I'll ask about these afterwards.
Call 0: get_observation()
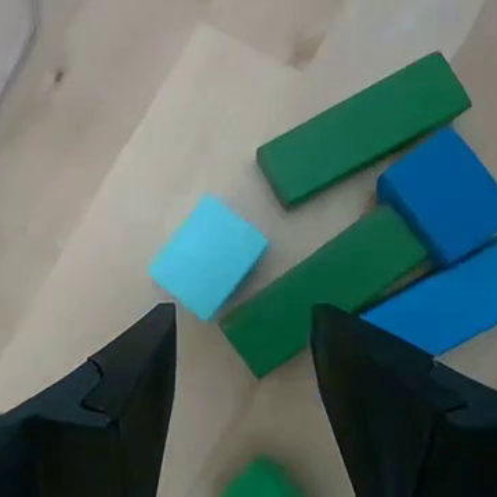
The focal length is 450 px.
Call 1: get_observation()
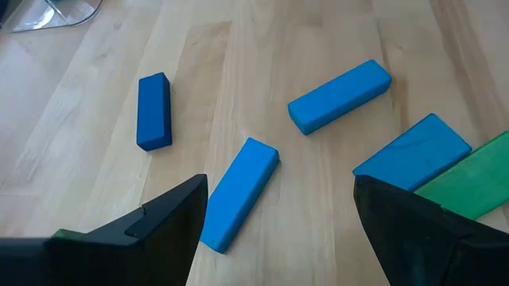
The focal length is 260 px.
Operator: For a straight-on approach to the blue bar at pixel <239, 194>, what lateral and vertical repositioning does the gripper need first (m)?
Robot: 0.021 m left, 0.031 m down
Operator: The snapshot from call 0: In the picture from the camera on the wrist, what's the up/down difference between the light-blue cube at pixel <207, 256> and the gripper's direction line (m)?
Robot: 0.001 m up
